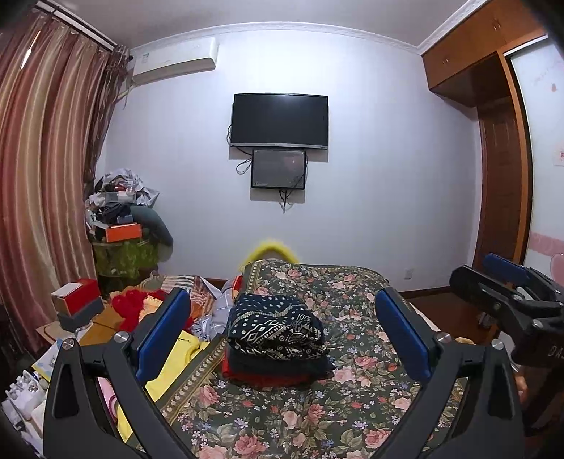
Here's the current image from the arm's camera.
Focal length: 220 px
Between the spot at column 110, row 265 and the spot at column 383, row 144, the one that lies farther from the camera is the spot at column 383, row 144.
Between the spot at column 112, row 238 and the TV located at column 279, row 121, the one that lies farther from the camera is the TV located at column 279, row 121.
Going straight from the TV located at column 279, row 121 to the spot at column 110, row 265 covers 1.65 m.
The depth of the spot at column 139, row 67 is 1.30 m.
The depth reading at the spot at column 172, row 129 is 1.56 m.
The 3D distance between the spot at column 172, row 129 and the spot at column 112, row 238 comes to 1.00 m.
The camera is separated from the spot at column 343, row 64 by 1.45 m.
